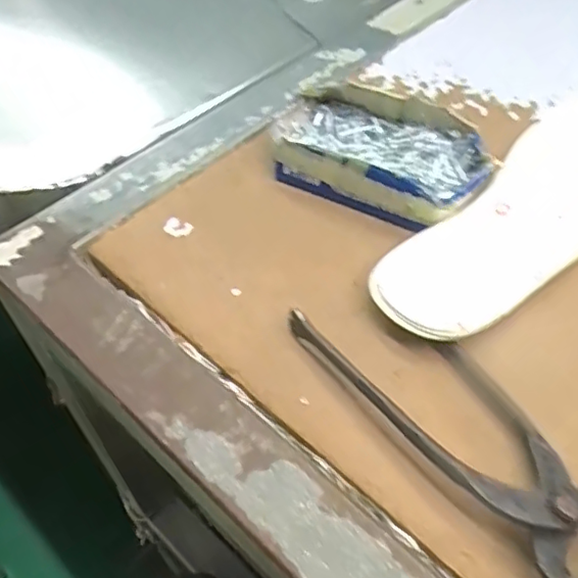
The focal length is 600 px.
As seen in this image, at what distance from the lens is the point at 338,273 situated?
0.327 m

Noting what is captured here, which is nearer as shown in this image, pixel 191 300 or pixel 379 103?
pixel 191 300

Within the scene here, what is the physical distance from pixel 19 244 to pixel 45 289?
0.041m

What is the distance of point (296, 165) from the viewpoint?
35.7 cm

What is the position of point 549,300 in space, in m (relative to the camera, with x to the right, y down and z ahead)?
(0.138, 0.006, 0.317)

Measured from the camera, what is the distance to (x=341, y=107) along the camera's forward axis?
1.313 feet

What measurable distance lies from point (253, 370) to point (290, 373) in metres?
0.018

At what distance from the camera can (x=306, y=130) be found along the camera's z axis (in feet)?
1.270

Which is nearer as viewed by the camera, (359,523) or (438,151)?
(359,523)

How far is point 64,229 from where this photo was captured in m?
0.353

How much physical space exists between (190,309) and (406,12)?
33.9 cm

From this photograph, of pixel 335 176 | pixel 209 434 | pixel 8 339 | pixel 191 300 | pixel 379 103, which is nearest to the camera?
pixel 209 434

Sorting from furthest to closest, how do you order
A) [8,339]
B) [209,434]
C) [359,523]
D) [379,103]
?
[8,339] > [379,103] > [209,434] > [359,523]

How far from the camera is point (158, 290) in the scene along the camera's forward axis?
0.322m

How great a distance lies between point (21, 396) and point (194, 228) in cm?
131.1

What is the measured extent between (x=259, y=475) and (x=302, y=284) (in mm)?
107

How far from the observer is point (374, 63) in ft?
1.476

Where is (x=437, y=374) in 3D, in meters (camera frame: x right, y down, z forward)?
(0.072, 0.041, 0.291)

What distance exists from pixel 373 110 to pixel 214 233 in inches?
5.41

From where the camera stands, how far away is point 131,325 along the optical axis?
1.009ft

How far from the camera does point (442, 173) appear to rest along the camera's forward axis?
1.160ft

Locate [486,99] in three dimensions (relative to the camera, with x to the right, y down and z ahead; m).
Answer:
(0.140, -0.134, 0.425)

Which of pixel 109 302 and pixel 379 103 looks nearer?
pixel 109 302
